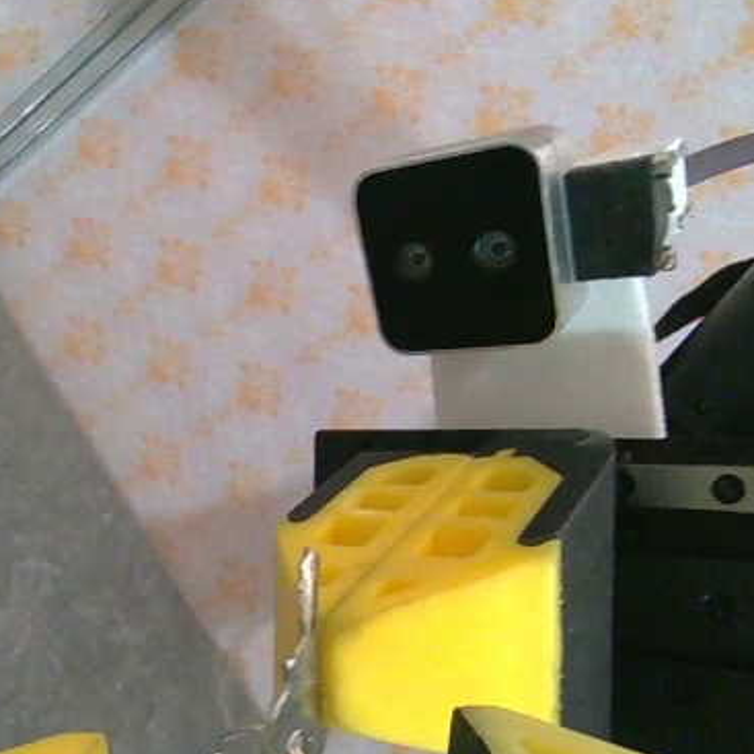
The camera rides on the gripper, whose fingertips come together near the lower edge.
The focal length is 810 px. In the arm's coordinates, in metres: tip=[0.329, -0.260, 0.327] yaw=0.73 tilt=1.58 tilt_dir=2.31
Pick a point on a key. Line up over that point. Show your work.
Key: at (305, 679)
Going straight down, the gripper lands: left of the picture
Gap right in the picture ≈ 0.005 m
Gap up in the picture ≈ 0.017 m
Picture right, in the arm's axes = (cos(yaw), sin(yaw)) = (cos(0.73), sin(0.73)) = (0.745, 0.667)
Picture up, in the arm's axes = (-sin(yaw), cos(yaw)) = (-0.667, 0.745)
Move = gap right · picture right + gap up · picture up = 0.005 · (0.745, 0.667) + 0.017 · (-0.667, 0.745) = (-0.008, 0.016) m
Target = tip + move = (0.329, -0.260) + (-0.008, 0.016) = (0.321, -0.244) m
Length of the move = √((-0.008)² + 0.016²) = 0.018 m
Lined up before moving (within 0.02 m)? 0.018 < 0.02, so yes
